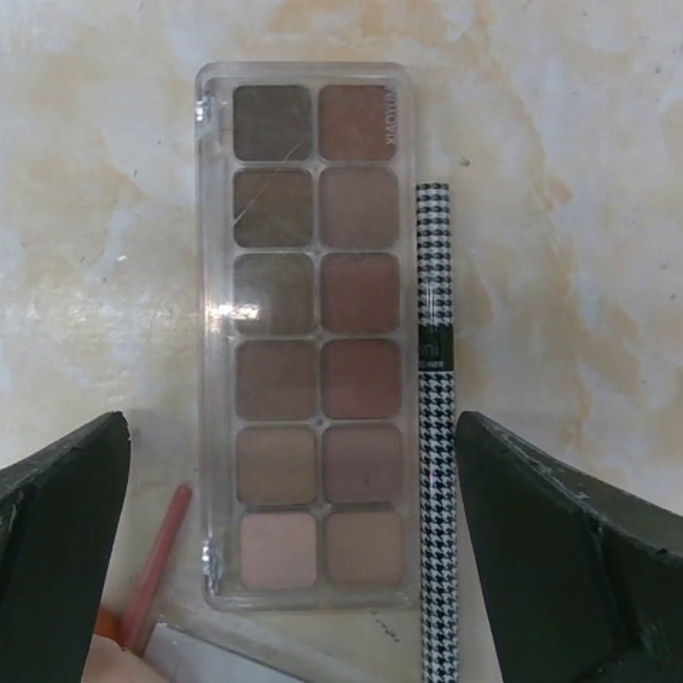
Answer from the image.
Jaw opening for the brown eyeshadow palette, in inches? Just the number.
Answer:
2.1
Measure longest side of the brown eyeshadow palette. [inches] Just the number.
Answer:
5.4
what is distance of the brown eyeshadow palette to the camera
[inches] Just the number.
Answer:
6.0
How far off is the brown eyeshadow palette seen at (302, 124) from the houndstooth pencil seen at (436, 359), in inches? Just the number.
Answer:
2.6
